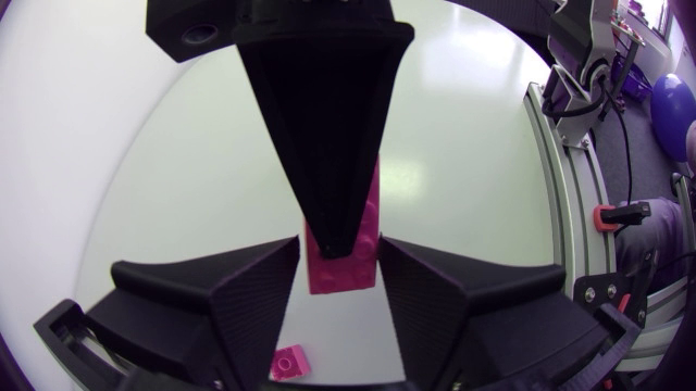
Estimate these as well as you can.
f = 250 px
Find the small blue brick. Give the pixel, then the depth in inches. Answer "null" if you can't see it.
null
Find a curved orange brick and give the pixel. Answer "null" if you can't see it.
null
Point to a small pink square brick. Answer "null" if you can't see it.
(x=288, y=362)
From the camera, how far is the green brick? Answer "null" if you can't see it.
null
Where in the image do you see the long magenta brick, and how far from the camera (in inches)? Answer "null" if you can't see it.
(x=350, y=266), 4.1 inches
